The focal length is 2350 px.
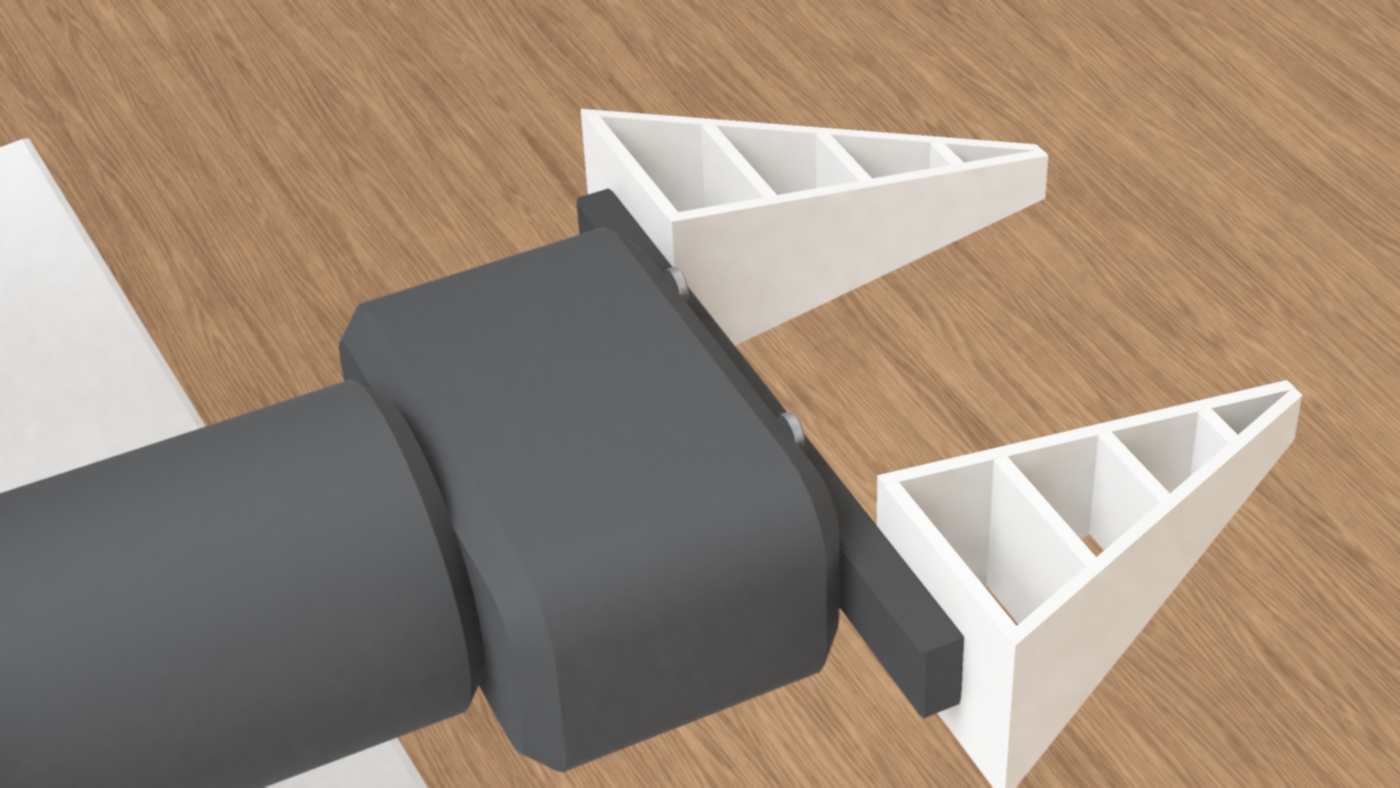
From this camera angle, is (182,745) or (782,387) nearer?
(182,745)

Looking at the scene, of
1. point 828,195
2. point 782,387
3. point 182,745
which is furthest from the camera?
point 782,387

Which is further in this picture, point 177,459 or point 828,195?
point 828,195

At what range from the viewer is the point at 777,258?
344 mm

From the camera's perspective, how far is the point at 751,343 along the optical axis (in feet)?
5.852

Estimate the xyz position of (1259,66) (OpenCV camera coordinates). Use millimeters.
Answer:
(472, -276, 1981)

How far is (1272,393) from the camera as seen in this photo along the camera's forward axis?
0.312 m

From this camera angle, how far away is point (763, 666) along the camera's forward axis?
293 mm

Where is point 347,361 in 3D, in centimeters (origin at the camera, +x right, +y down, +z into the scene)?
(-4.7, -0.4, 31.6)

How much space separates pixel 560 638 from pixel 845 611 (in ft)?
0.137

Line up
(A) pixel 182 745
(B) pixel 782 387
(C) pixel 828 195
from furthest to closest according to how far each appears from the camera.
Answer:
(B) pixel 782 387
(C) pixel 828 195
(A) pixel 182 745

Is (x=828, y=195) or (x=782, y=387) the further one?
(x=782, y=387)

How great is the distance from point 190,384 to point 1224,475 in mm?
1546

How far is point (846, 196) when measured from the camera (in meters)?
0.343

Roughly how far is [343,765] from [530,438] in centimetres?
17.3

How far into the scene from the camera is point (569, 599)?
10.79 inches

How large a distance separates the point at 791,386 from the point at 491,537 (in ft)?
4.839

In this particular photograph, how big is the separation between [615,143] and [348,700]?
0.335ft

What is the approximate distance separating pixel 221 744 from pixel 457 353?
5.9 centimetres

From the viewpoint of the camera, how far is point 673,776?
1.520 m

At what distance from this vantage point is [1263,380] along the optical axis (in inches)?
68.33

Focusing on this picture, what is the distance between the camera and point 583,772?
152.5 cm

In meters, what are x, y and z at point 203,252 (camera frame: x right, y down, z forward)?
(-0.397, -0.113, 1.879)
